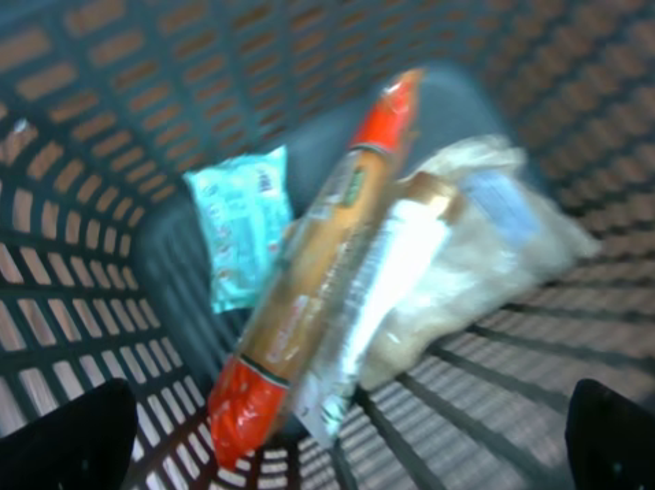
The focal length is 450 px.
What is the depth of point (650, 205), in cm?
32.4
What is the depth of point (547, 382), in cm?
23.2
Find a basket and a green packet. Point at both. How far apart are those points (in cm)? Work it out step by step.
Basket: pixel (78, 97), depth ≈ 23.3 cm
Green packet: pixel (237, 189), depth ≈ 36.7 cm
Offset across the image ≈ 6.1 cm
Depth offset = 36.7 - 23.3 = 13.4 cm
Distance = sqrt(offset across the image^2 + depth offset^2) = sqrt(6.1^2 + 13.4^2) = 14.7 cm
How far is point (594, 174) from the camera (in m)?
0.366
